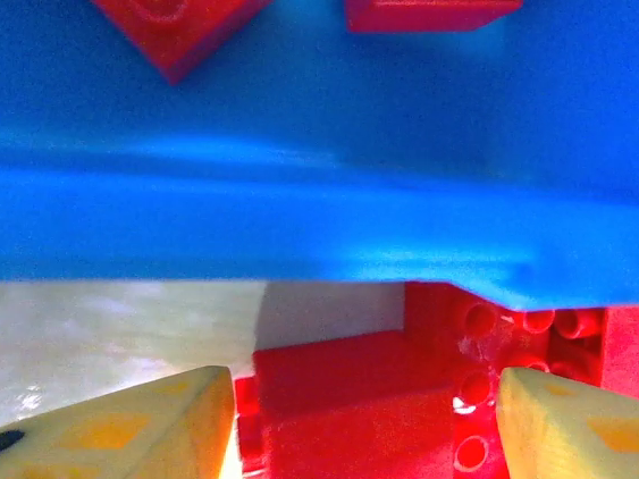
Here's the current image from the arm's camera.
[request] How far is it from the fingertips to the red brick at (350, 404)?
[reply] The red brick at (350, 404) is 0.5 inches away.
